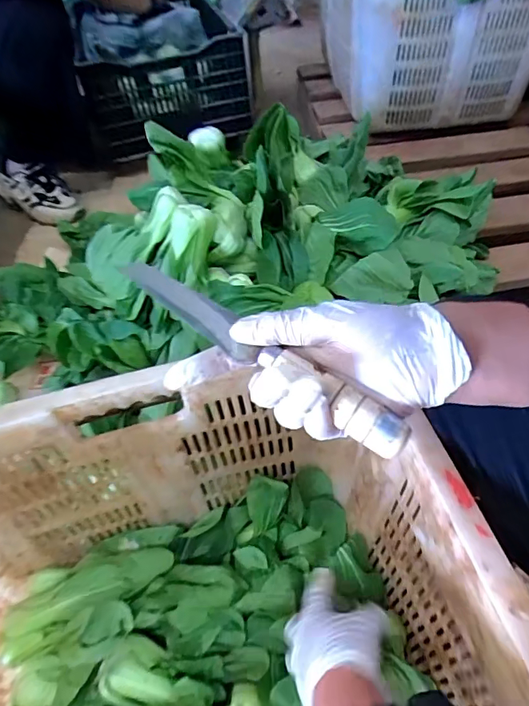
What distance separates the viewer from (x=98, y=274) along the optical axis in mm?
658

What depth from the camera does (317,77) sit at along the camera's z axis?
4.213 ft

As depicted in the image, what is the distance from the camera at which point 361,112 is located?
110.5 cm

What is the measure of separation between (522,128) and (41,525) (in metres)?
1.246

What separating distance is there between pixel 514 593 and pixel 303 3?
2.229 meters

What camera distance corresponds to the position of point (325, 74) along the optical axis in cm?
128.1

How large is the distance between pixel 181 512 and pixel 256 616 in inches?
5.74

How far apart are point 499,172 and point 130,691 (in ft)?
3.637

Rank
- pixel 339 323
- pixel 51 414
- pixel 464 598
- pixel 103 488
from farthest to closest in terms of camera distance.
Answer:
pixel 103 488
pixel 51 414
pixel 464 598
pixel 339 323

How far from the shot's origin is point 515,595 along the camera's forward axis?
27.8cm

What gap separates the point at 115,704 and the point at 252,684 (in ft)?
0.443

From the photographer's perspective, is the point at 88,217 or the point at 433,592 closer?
the point at 433,592

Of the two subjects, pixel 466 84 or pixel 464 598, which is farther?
pixel 466 84

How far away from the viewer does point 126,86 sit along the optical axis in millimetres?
1014

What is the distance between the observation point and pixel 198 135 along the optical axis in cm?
75.8

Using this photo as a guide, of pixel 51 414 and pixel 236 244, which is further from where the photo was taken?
pixel 236 244

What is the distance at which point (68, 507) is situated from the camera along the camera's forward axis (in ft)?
1.658

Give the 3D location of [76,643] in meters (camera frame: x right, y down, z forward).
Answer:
(-0.175, 0.270, 0.442)

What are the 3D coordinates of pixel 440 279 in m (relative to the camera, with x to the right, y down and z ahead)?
(0.221, -0.092, 0.570)

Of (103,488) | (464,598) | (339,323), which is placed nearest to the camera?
(339,323)

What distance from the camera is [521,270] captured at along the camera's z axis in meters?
0.781

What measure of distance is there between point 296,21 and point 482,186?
5.405 ft

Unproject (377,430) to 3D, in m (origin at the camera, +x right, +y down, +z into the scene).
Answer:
(0.060, 0.041, 0.244)
